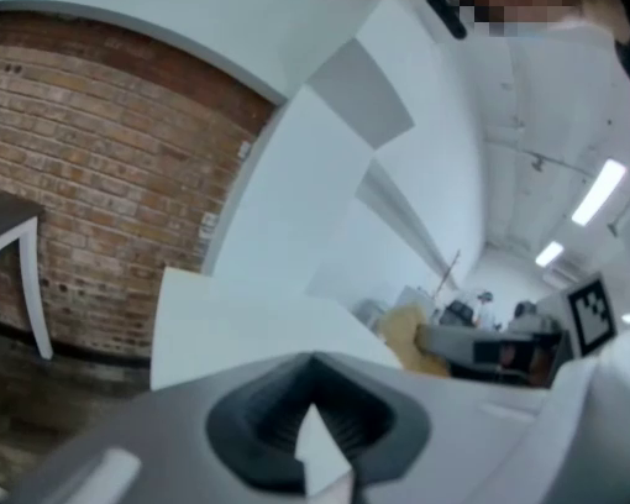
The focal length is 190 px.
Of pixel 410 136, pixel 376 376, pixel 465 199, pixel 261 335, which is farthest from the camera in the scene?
pixel 465 199

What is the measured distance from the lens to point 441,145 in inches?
44.07

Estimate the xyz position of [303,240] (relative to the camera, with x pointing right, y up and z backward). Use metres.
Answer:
(-0.045, 0.045, -0.709)

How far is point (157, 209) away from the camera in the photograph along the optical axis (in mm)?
536

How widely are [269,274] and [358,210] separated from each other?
0.69 metres

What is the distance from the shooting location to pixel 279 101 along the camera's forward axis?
0.56m

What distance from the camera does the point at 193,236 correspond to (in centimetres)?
64.4

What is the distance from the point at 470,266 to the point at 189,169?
15.652ft

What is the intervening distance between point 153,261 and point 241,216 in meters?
0.42

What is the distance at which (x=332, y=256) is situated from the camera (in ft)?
3.70

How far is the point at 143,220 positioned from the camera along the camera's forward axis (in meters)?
0.52

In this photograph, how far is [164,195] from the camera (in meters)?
0.54

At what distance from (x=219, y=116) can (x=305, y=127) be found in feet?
1.03

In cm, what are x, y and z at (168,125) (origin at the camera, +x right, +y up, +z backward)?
(-48.0, 43.0, -45.5)

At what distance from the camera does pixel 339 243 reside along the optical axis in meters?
1.12

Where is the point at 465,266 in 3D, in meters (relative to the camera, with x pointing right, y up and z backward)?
(2.820, -0.239, -2.972)

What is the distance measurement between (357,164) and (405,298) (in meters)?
1.12

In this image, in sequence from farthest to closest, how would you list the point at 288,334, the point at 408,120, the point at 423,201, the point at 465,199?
the point at 465,199 > the point at 423,201 > the point at 408,120 > the point at 288,334

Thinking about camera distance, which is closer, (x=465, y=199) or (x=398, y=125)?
(x=398, y=125)

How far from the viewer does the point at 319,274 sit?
3.701 ft

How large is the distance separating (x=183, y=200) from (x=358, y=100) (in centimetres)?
70.8

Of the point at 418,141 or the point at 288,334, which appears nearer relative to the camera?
the point at 288,334
